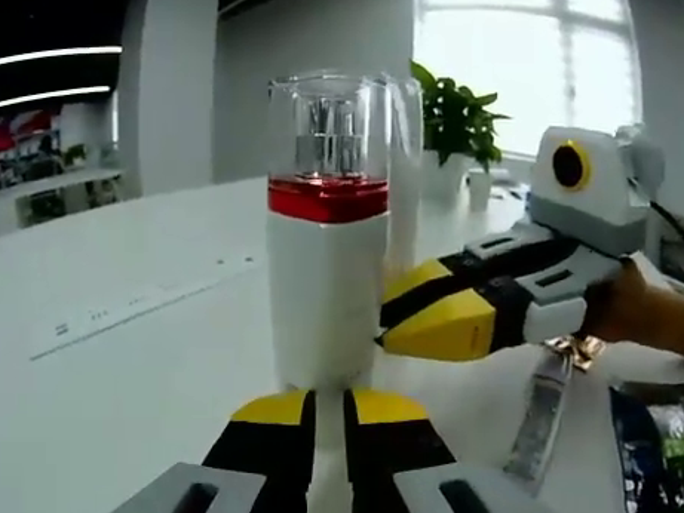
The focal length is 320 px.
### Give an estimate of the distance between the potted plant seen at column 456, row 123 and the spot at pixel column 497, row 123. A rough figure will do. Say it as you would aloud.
five feet

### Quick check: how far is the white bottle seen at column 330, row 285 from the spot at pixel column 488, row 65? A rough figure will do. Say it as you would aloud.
eight feet

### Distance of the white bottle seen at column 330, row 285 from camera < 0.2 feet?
nope

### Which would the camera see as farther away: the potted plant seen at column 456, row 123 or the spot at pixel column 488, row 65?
the spot at pixel column 488, row 65

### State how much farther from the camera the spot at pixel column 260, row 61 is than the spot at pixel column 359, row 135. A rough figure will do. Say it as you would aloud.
nine feet

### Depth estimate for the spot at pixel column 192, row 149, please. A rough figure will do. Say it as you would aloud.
eight feet

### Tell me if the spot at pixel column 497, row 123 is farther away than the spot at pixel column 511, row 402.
yep

